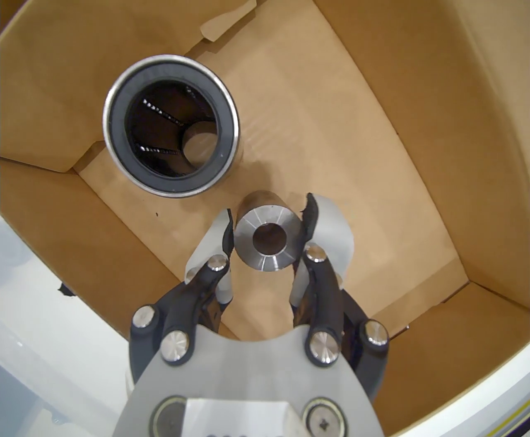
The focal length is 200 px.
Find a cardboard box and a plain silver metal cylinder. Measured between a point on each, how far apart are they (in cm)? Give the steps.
Cardboard box: at (391, 109), depth ≈ 11.8 cm
Plain silver metal cylinder: at (267, 228), depth ≈ 10.4 cm
Offset in the image plane ≈ 10.7 cm
Depth offset = 11.8 - 10.4 = 1.4 cm
Straight-line distance = √(offset in the image plane² + depth offset²) = √(10.7² + 1.4²) = 10.8 cm
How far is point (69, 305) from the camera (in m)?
0.167
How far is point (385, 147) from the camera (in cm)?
13.3
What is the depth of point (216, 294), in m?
0.084
